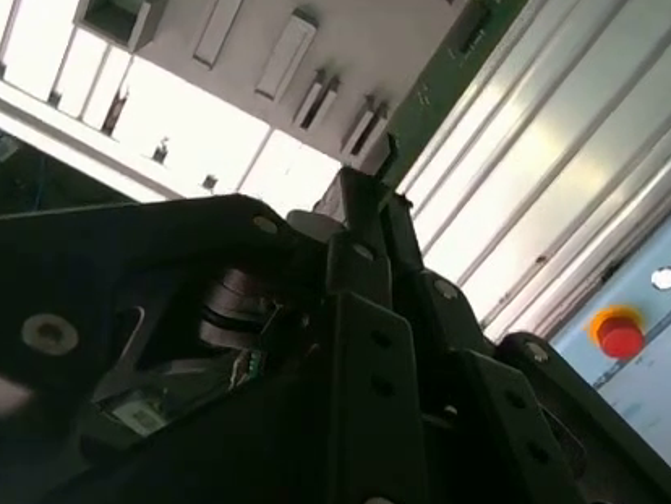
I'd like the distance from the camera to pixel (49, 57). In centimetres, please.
42.1 centimetres

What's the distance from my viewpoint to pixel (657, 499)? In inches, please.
3.9 inches

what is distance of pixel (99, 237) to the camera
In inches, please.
3.6 inches

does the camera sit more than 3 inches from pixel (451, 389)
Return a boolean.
True

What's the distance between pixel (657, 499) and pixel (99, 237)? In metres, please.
0.093 metres

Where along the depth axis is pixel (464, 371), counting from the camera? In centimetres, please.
10.2 centimetres

